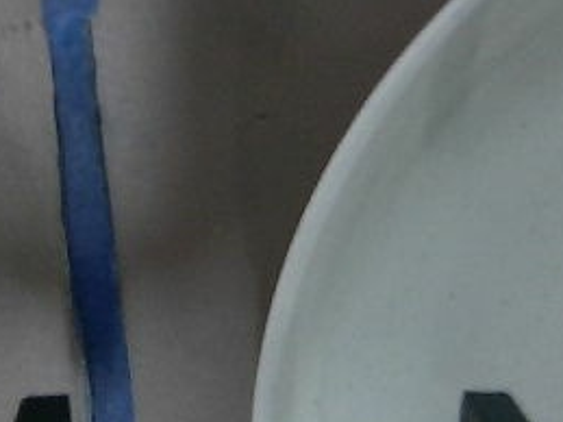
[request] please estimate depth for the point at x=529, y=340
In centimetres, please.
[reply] 20.3 centimetres
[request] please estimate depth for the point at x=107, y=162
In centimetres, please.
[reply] 18.9 centimetres
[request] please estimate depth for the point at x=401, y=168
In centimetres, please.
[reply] 18.9 centimetres
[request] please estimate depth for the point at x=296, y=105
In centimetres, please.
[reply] 19.0 centimetres
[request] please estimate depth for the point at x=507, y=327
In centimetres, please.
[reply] 20.2 centimetres
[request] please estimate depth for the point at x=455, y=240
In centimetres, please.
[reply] 19.6 centimetres
